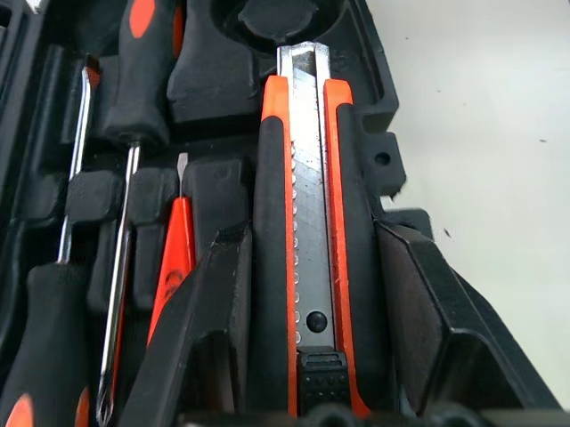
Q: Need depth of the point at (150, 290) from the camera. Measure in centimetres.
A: I'd estimate 10.7 cm.
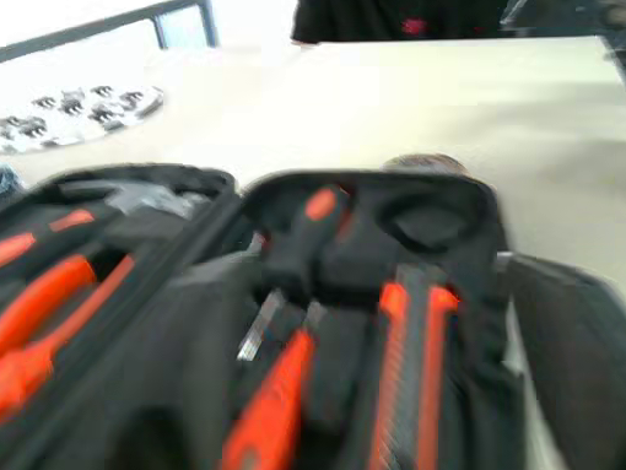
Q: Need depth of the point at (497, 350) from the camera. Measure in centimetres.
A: I'd estimate 15.6 cm.
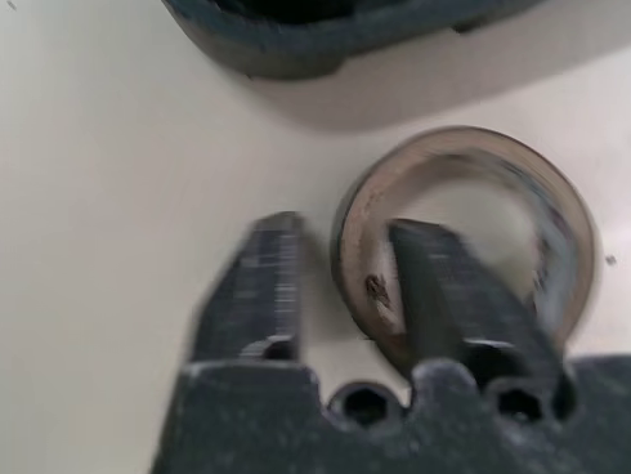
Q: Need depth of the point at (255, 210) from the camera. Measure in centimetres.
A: I'd estimate 10.1 cm.
